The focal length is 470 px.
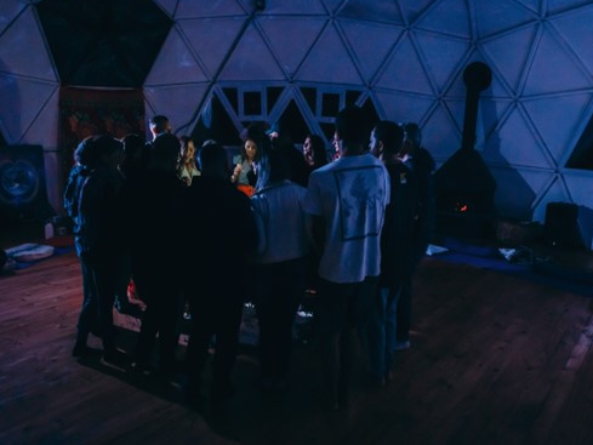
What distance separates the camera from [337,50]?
396 inches

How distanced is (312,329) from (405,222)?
1.56 meters

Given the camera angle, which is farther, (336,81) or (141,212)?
(336,81)

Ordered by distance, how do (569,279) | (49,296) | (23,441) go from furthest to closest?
(569,279), (49,296), (23,441)

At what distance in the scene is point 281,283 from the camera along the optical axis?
11.0ft

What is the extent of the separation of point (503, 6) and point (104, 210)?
29.1 feet

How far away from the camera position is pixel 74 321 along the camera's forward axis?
4.83 m

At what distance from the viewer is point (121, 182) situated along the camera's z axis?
13.3 feet

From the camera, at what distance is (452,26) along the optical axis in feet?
32.3

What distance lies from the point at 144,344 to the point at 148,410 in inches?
22.4

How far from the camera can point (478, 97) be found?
31.3 ft

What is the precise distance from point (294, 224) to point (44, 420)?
2178 millimetres

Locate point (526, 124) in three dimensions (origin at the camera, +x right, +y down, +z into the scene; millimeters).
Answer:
(4583, -1953, 9335)

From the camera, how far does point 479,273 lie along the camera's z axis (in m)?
6.87

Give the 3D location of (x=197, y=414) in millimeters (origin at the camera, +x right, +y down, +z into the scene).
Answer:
(-709, 1366, 3327)

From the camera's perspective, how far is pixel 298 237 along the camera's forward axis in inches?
128

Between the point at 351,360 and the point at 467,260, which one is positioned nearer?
the point at 351,360

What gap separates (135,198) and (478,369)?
3.18 m

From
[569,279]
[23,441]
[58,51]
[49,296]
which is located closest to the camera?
[23,441]

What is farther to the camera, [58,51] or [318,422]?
[58,51]

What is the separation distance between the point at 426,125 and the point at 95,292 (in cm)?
846

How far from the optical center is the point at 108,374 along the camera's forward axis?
3.83 meters

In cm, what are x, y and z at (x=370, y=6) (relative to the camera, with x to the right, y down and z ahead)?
(153, -445, 972)
